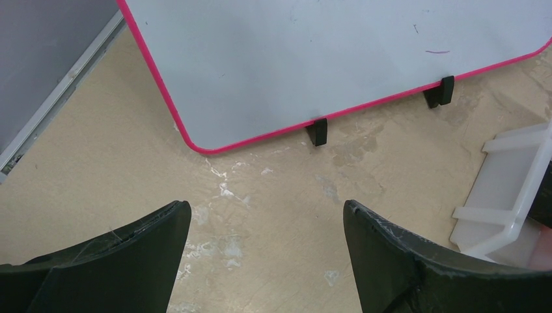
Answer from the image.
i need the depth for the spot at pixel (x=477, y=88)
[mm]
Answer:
345 mm.
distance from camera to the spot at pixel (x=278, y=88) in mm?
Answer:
256 mm.
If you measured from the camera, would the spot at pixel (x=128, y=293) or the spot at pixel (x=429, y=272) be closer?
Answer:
The spot at pixel (x=429, y=272).
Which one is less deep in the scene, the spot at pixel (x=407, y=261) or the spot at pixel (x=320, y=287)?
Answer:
The spot at pixel (x=407, y=261).
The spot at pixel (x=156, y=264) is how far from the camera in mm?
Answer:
107 mm.
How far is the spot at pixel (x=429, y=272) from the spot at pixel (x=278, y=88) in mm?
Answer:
214 mm.
